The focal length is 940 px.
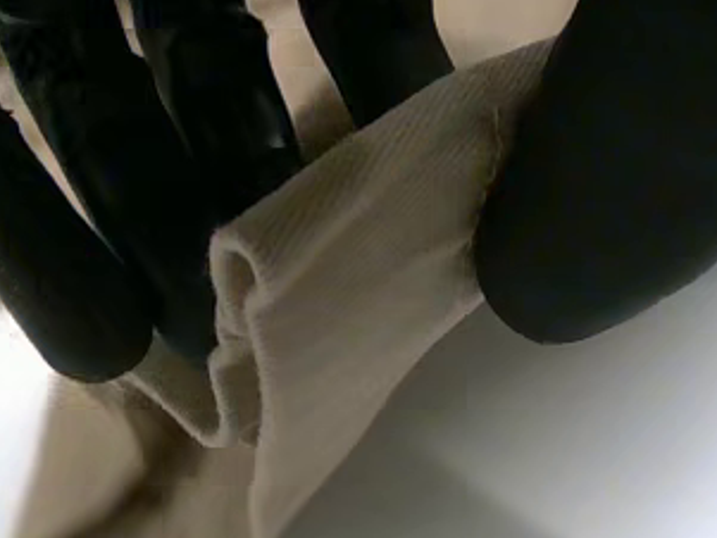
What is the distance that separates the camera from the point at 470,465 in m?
0.207

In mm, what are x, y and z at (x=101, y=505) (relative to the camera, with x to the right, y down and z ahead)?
(-66, 61, 232)

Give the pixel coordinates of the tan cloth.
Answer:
(315,313)

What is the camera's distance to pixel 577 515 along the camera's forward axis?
0.621ft

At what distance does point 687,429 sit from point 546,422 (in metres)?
0.030

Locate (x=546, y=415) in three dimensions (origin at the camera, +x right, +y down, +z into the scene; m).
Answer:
(0.042, 0.033, 0.209)

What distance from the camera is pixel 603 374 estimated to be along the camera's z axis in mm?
211

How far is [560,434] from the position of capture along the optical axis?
20.4 cm

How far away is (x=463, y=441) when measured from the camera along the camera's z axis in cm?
21.2

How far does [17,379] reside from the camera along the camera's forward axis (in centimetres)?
30.5

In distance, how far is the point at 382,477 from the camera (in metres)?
0.214

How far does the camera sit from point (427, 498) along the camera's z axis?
205 mm
